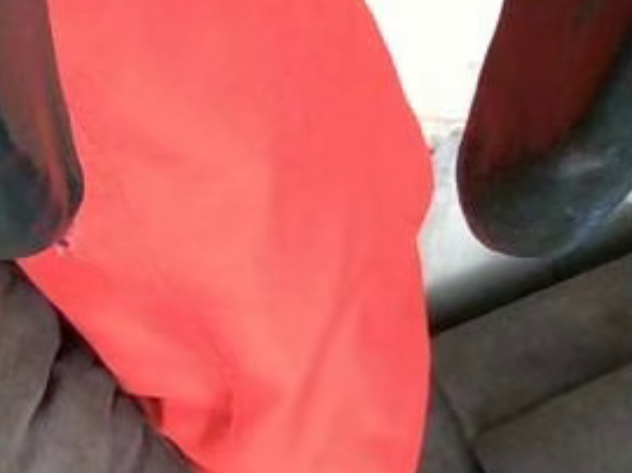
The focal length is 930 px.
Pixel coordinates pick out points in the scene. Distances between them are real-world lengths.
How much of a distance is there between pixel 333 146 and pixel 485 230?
0.139 m

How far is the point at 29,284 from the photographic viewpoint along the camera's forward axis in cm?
27.1

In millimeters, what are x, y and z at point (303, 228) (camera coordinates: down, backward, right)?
(-2, -233, -3)

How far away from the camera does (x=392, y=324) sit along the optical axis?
300mm

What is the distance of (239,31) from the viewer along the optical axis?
0.198 m

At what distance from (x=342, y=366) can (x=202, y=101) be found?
4.32 inches

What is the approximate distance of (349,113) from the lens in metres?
0.244

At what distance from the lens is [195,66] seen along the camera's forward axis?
191 mm

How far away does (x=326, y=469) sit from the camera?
29.8 cm

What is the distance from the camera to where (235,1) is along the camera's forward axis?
0.642ft

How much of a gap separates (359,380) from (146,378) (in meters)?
0.073

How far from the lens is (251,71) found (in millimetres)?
203

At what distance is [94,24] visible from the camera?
173mm

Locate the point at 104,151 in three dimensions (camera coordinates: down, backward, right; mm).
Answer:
(-18, -192, -44)

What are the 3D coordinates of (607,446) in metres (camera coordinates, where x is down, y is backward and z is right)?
(0.206, -0.919, 0.284)
